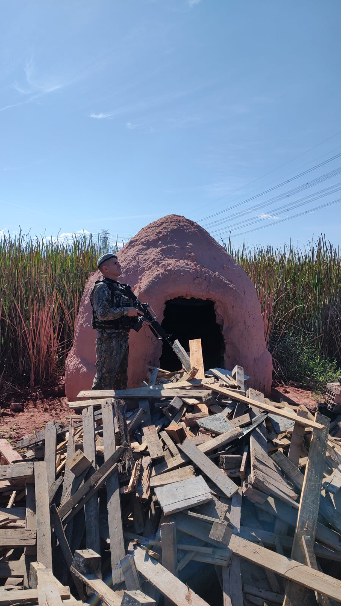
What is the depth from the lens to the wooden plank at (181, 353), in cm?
444.1
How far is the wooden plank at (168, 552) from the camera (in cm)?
233.2
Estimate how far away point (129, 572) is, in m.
2.258
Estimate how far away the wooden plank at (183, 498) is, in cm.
252.9
